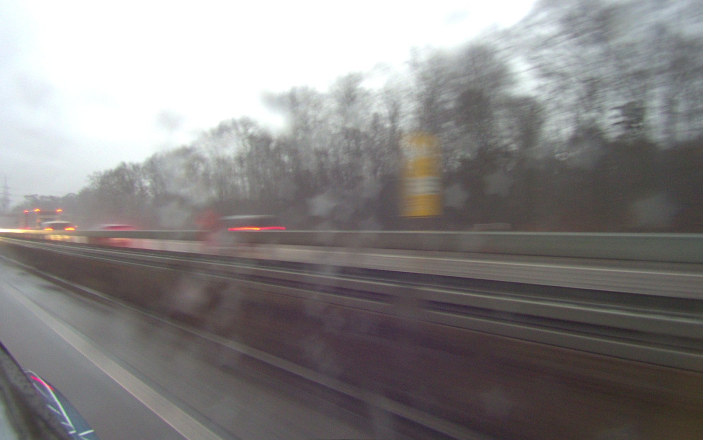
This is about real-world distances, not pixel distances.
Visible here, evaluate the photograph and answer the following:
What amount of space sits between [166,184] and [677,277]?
14.4 ft

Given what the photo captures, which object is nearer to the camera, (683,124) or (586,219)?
(586,219)

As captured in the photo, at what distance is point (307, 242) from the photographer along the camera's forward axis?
187 inches

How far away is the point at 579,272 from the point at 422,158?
18.6m

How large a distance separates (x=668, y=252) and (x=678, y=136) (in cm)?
3552

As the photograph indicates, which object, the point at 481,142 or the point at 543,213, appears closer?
the point at 543,213

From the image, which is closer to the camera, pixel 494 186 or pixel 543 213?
pixel 543 213

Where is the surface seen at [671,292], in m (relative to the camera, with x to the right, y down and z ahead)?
(2.54, 0.56, 2.85)

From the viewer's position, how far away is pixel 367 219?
13.3ft

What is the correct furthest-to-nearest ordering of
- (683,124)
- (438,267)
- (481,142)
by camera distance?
(481,142)
(683,124)
(438,267)

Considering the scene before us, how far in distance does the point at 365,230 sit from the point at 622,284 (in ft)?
7.88

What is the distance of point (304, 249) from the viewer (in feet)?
15.7

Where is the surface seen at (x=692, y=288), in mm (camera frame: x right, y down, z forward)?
(2395, 465, 2527)

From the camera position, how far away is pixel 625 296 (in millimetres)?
3048

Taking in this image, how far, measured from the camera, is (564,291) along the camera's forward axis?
132 inches

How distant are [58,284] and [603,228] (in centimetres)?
1118

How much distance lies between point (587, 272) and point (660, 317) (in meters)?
0.63

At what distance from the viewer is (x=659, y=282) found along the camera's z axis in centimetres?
283

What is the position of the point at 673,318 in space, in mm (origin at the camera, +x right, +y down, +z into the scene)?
(2273, 674, 2539)

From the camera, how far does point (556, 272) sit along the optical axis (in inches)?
121

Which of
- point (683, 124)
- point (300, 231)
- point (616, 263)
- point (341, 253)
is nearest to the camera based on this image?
point (616, 263)

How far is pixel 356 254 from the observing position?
4215 mm

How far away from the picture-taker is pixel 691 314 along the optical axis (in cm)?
249
